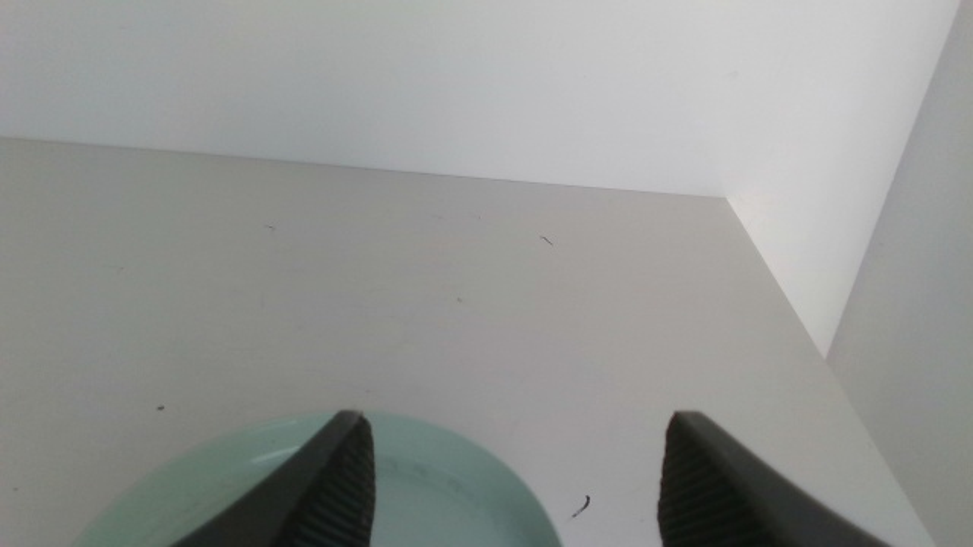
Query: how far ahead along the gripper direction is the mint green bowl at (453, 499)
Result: 0.155 metres.
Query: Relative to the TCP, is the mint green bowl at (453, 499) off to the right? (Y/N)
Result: N.
